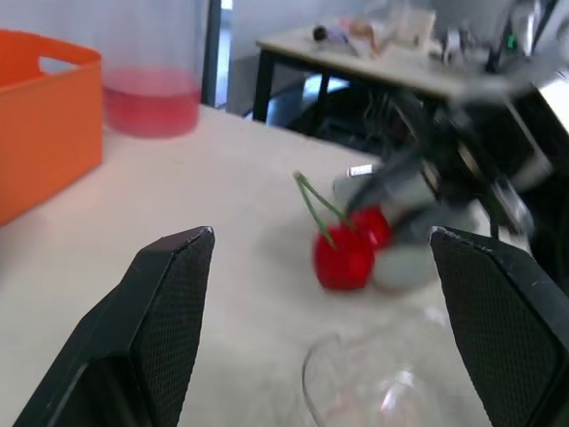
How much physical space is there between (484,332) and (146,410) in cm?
6.4

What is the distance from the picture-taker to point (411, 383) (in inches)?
13.32

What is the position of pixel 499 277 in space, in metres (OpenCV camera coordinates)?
(0.040, 0.012, 0.070)

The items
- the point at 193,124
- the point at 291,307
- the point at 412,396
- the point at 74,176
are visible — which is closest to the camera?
the point at 412,396

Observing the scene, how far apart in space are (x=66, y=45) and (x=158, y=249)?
55.2 cm

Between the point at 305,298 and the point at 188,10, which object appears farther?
the point at 188,10

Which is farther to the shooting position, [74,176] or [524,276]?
[74,176]

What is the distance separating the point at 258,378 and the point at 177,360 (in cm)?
26.8

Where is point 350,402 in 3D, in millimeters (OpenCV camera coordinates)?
(55, 157, 315)

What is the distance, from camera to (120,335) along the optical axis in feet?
0.191

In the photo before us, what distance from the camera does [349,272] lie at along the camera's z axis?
1.231 feet

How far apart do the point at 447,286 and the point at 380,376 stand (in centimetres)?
27.9

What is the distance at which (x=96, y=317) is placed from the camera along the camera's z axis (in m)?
0.062

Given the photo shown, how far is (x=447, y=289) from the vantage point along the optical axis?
0.306 ft

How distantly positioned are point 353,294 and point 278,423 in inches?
6.50

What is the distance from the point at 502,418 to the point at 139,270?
72mm

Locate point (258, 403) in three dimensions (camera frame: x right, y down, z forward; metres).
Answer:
(-0.020, 0.150, 0.300)

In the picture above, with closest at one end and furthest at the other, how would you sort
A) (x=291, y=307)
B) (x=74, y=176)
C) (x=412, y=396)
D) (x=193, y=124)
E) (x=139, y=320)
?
(x=139, y=320) < (x=412, y=396) < (x=291, y=307) < (x=74, y=176) < (x=193, y=124)

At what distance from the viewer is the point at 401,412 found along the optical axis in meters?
0.316

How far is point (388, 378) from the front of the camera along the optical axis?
338 millimetres

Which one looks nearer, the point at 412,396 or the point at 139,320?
the point at 139,320

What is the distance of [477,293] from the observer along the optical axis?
0.255 feet

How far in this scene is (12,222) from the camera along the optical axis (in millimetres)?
418
